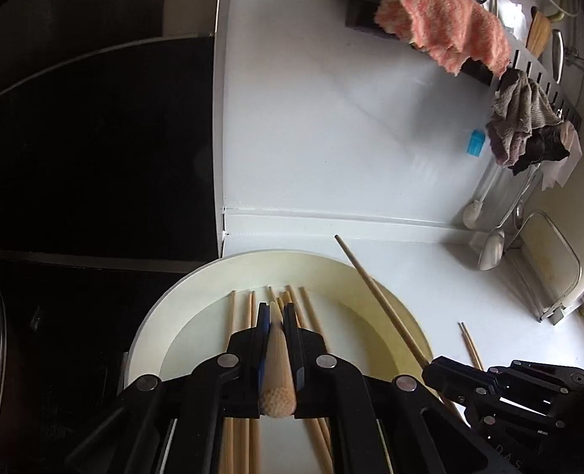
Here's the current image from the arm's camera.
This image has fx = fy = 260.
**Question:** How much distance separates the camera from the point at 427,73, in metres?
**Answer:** About 0.270 m.

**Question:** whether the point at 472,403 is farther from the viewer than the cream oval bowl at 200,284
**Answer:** no

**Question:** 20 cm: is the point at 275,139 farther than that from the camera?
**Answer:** yes

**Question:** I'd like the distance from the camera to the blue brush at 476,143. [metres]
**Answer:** Somewhere near 0.277 m.

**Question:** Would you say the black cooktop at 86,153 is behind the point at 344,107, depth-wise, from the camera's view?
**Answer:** no

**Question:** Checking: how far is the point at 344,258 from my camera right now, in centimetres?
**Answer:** Looks like 41.0 cm.

